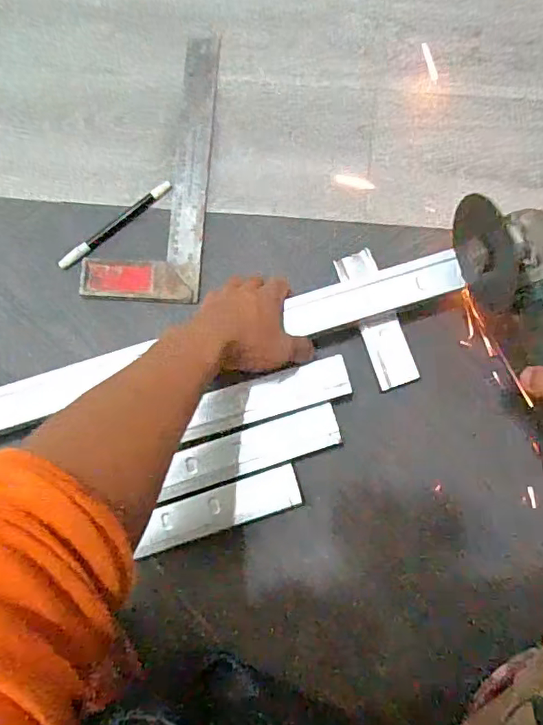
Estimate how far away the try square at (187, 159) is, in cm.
58.1
